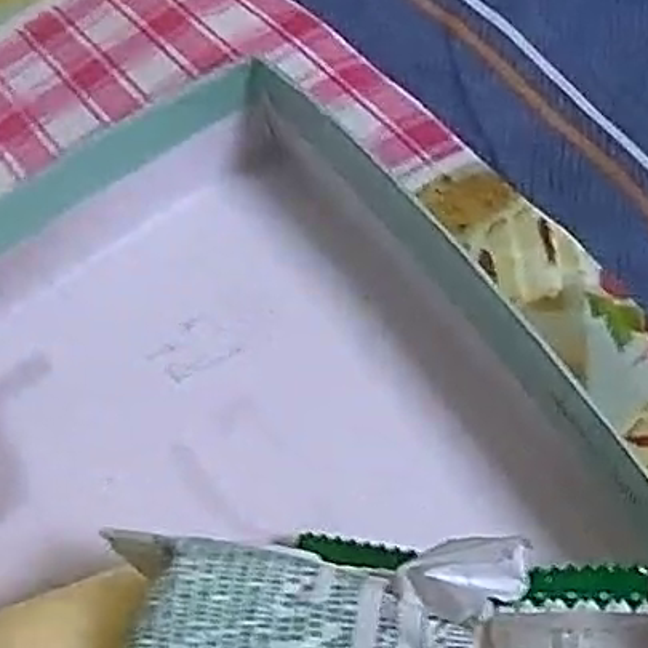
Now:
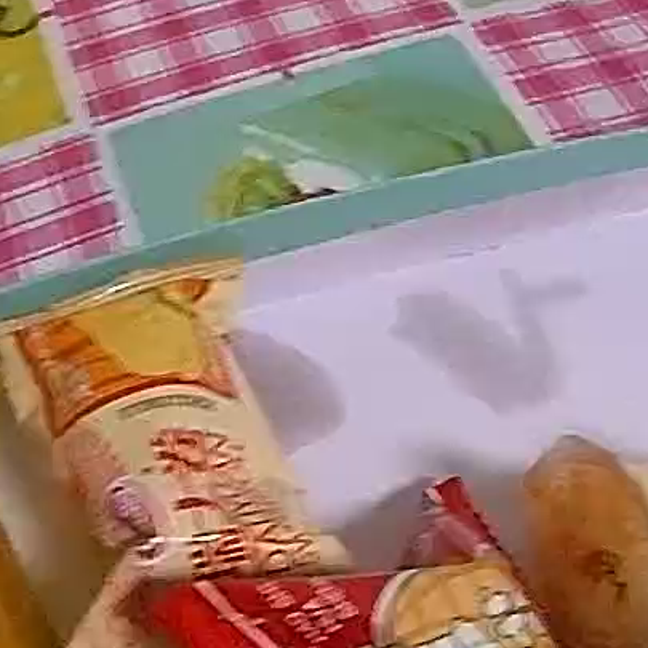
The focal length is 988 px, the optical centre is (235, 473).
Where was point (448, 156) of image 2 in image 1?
out of view
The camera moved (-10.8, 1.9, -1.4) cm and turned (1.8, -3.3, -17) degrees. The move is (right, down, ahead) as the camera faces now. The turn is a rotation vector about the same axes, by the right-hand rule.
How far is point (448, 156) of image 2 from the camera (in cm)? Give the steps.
Same point in image 1: out of view, so can't triangulate
Depth ≈ 25.7 cm
